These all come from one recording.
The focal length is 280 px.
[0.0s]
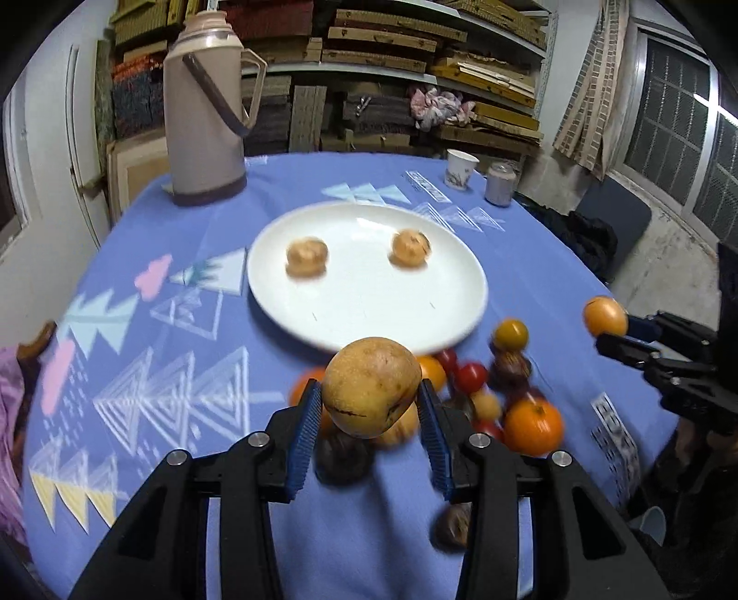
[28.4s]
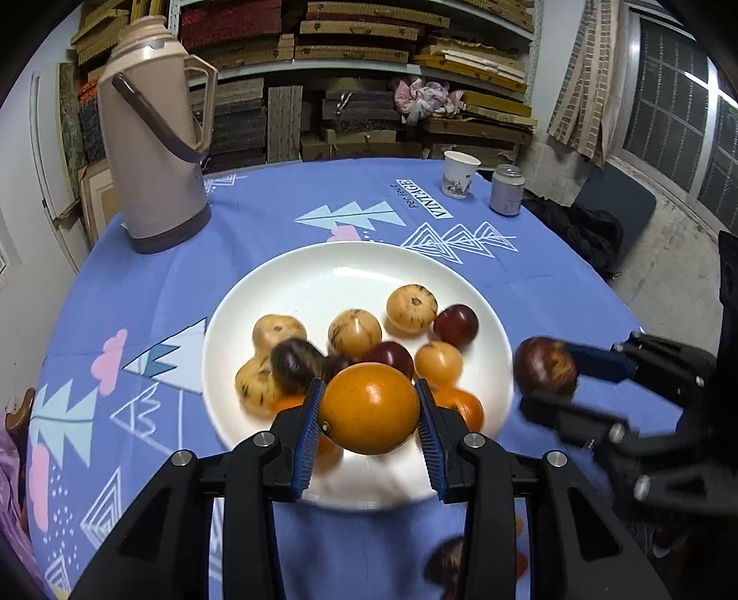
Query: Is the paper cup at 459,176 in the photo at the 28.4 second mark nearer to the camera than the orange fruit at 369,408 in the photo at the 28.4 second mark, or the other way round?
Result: the orange fruit
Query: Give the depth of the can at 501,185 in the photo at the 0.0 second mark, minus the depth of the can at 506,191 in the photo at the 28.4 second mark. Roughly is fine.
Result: 77 mm
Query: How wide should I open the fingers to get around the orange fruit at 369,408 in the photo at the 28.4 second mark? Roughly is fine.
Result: approx. 36 mm
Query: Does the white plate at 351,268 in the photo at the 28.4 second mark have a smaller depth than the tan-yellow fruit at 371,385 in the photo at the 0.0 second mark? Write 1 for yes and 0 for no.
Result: 0
